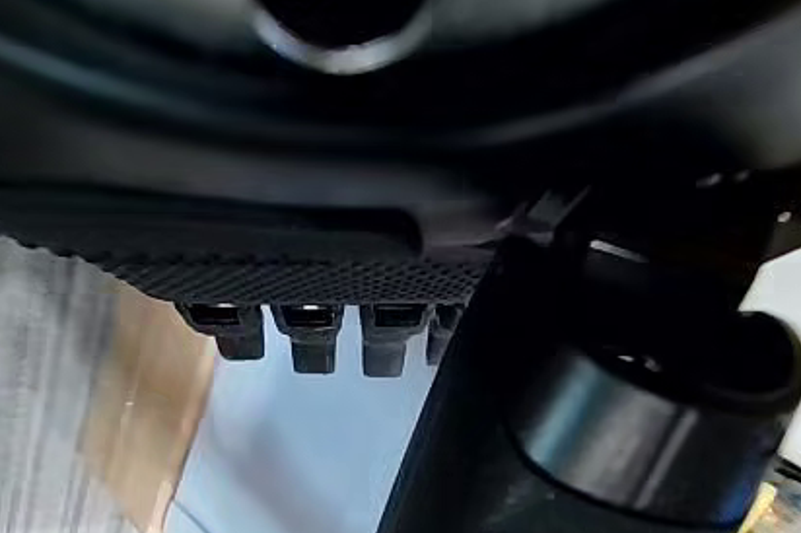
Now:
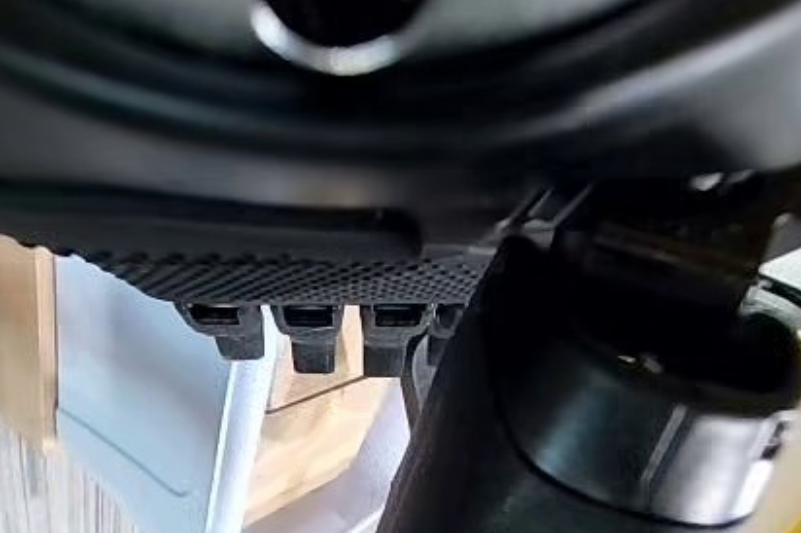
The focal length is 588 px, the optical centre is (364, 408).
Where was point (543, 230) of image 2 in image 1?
on the gripper
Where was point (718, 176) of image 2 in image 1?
on the gripper
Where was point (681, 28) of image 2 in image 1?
on the gripper
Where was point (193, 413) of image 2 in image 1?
out of view
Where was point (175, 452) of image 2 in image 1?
out of view
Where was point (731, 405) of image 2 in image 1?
on the gripper
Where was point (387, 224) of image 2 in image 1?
on the gripper
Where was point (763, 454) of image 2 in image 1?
on the gripper
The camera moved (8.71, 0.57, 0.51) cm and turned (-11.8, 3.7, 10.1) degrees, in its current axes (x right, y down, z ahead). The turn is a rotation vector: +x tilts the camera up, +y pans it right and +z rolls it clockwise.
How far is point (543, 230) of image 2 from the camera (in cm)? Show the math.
In image 1: it moves with the camera, so can't triangulate
Depth ≈ 5.8 cm
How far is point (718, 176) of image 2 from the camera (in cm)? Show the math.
In image 1: it moves with the camera, so can't triangulate
Depth ≈ 5.3 cm
